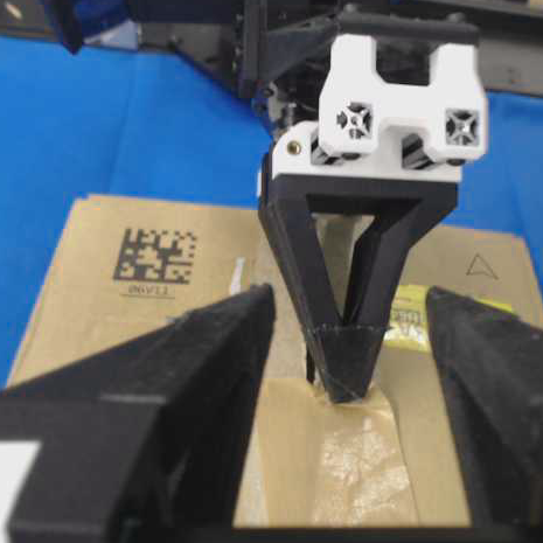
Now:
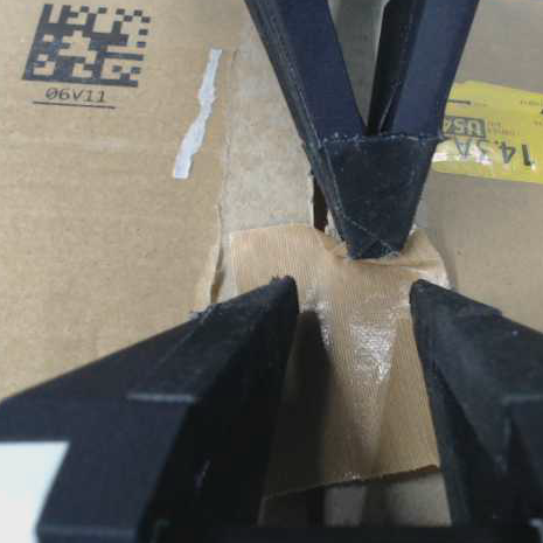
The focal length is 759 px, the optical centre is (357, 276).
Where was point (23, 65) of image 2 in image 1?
[113, 270]
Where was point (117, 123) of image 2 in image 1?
[175, 309]
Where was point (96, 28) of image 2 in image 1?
[161, 245]
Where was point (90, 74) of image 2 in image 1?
[157, 275]
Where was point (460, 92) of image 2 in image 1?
[404, 292]
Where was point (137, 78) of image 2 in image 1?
[188, 278]
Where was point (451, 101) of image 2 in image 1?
[397, 298]
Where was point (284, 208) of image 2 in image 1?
[286, 368]
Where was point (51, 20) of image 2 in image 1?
[131, 239]
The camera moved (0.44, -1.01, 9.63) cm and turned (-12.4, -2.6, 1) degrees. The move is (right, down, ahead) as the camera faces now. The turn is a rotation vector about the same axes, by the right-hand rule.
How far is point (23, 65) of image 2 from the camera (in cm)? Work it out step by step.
In image 1: (113, 270)
Lens distortion: small
With the camera's turn undone = (113, 270) rotated by (12.4, 2.6, -1) degrees = (144, 108)
Disparity in x = 144 - 23 = 121 px
Pixels from centre = 144 - 357 = -213 px
Depth = (focal length * move right - pixels from centre * move ahead) / disparity = (759 * 0.44 - (-213) * 9.63) / 121 = (333.96 - (-2051.19)) / 121 = 2385.15 / 121 = 19.7 cm
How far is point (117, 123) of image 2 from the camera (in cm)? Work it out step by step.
In image 1: (175, 309)
Lens distortion: small
With the camera's turn undone = (175, 309) rotated by (12.4, 2.6, -1) degrees = (208, 147)
Disparity in x = 208 - 117 = 91 px
Pixels from centre = 208 - 357 = -149 px
Depth = (focal length * move right - pixels from centre * move ahead) / disparity = (759 * 0.44 - (-149) * 9.63) / 91 = (333.96 - (-1434.87)) / 91 = 1768.83 / 91 = 19.4 cm
